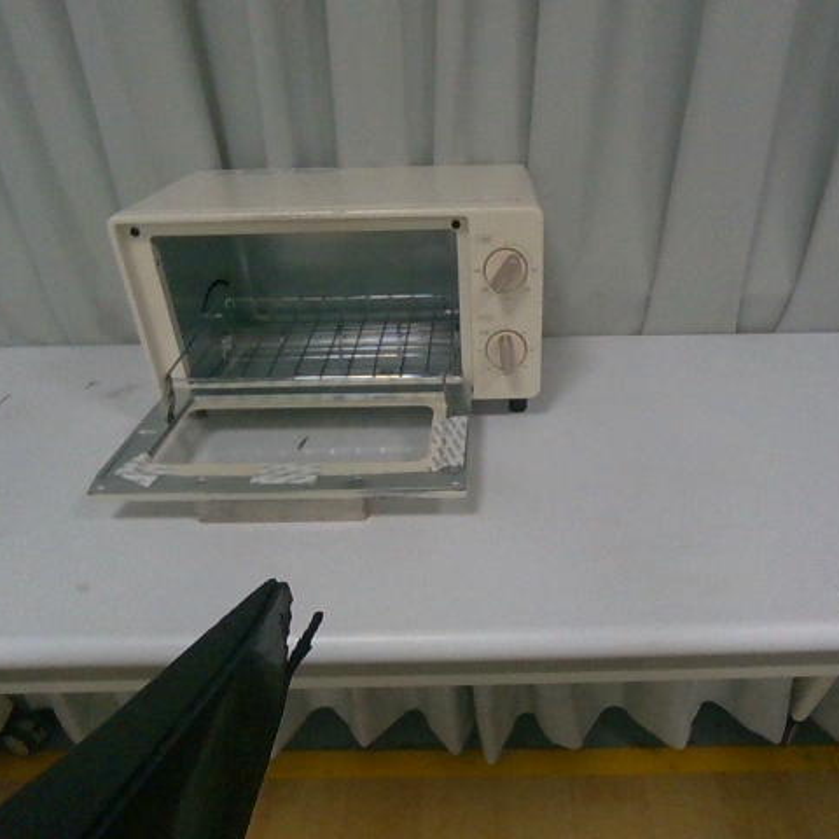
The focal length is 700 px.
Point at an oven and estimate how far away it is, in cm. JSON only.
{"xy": [331, 315], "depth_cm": 75.3}
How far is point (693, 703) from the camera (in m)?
0.939
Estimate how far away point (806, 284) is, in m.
0.762
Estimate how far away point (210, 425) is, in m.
0.634
